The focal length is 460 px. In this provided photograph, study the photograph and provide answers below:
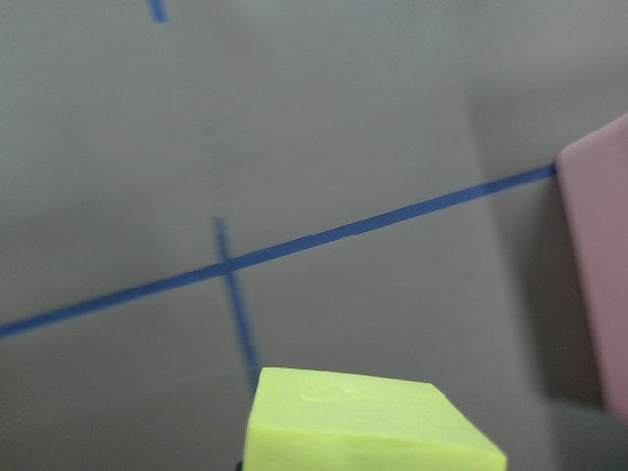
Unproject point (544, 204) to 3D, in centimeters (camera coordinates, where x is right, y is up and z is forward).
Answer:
(19.0, 2.8, 37.7)

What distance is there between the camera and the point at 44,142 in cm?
36.2

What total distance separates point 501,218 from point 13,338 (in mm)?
401

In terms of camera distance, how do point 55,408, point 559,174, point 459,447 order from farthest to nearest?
point 559,174, point 55,408, point 459,447

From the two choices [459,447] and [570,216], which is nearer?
[459,447]

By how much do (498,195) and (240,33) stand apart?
0.818 ft

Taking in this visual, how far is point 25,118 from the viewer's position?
36.2 cm

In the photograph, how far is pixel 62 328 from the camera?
1.173 ft

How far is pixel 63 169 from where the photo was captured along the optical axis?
362 mm

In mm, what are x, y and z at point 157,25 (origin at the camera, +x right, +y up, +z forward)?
(-127, 173, 369)

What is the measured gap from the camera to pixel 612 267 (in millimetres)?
360

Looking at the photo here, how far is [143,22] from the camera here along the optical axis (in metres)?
0.369

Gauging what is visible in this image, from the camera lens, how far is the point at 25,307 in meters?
0.357

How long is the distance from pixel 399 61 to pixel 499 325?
23.1cm

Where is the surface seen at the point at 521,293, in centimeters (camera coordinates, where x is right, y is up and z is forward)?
(16.9, -4.6, 37.4)

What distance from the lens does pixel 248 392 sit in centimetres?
36.1

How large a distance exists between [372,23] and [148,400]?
1.161 ft

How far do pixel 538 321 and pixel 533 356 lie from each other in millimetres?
29

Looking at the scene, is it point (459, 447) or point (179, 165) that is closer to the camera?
point (459, 447)

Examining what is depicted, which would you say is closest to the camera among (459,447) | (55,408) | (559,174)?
(459,447)

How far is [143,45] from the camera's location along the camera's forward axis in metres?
0.368

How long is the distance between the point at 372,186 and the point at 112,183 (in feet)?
0.682
